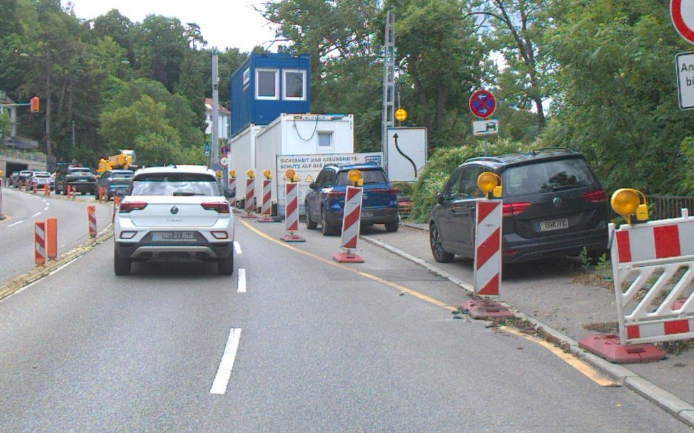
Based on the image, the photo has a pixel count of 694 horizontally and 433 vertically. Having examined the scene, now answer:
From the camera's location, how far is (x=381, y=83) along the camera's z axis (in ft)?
126

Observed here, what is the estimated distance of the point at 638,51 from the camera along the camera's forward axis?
15241mm

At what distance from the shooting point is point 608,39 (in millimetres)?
15944

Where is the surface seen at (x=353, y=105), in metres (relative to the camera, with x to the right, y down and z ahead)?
(0.27, -4.22, 41.00)

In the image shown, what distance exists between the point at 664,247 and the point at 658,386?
1.49 m

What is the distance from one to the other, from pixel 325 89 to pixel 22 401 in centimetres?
4084

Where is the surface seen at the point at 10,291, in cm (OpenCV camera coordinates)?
(-418, 90, 1265)

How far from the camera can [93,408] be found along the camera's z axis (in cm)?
679

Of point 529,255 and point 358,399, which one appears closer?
point 358,399

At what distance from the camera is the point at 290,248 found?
66.2 feet

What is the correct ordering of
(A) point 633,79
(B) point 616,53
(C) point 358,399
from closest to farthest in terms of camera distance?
(C) point 358,399 → (B) point 616,53 → (A) point 633,79

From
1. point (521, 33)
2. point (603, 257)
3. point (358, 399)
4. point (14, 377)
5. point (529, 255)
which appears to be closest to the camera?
point (358, 399)

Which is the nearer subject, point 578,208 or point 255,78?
point 578,208

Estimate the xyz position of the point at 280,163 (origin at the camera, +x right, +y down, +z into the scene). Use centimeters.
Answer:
(-205, -156, 3187)

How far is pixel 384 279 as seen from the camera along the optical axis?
14951 mm

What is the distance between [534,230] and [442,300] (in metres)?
1.58

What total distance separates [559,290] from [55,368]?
22.5ft

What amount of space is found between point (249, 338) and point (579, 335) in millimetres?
3082

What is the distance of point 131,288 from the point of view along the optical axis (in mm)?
13554

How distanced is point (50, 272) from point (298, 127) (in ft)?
63.5

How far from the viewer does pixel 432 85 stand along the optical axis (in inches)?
1596

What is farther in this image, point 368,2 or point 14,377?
point 368,2

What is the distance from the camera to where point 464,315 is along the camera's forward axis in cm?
1138
